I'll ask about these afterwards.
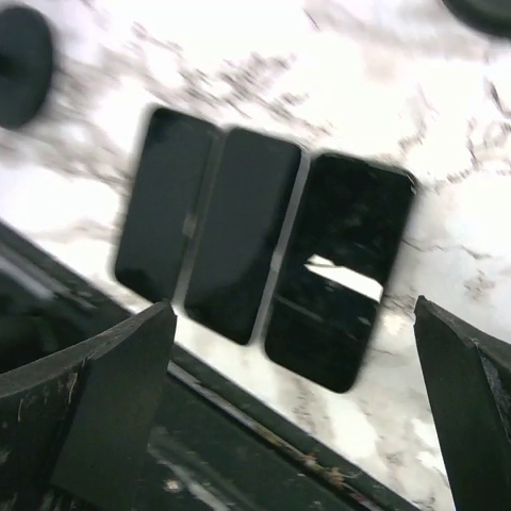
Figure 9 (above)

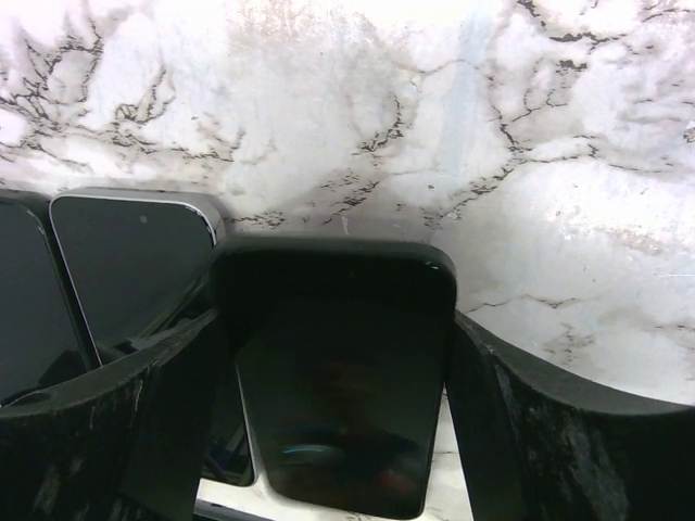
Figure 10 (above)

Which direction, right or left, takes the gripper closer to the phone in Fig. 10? Left
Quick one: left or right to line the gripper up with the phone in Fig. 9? Right
